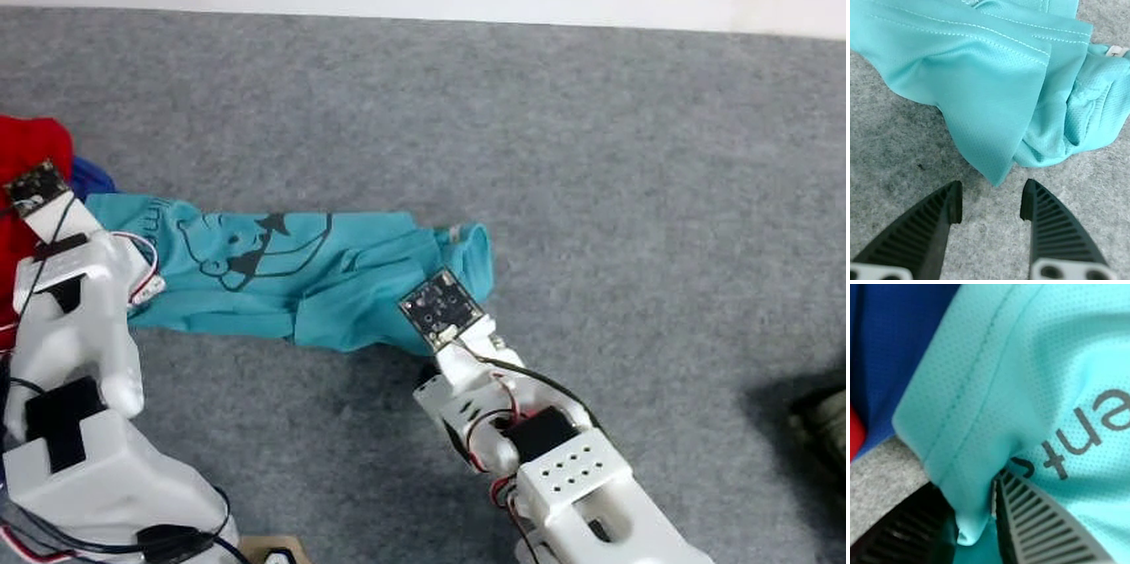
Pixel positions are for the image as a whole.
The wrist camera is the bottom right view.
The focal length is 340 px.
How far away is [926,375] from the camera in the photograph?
0.100 m

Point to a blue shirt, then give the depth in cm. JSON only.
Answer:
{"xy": [892, 305], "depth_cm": 10.4}

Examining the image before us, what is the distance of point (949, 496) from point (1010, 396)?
0.036 m

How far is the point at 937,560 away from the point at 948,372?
5.1 centimetres

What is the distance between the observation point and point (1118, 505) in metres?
0.114

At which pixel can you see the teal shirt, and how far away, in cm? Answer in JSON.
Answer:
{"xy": [1075, 351], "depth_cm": 10.0}

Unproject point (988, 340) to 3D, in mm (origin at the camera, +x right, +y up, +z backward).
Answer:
(-1, 23, -97)

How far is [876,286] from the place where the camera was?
0.102 metres

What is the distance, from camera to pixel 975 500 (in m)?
0.109

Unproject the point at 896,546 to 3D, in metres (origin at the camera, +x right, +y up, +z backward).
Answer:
(-0.023, -0.030, -0.086)

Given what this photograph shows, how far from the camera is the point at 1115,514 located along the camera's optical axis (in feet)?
0.384

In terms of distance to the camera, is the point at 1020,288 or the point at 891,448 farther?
the point at 891,448

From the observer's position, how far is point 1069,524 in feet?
0.298

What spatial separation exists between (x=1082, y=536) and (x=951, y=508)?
40 mm

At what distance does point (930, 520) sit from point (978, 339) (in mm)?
52

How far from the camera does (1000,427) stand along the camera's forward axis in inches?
4.11

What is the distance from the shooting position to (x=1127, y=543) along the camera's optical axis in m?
0.118
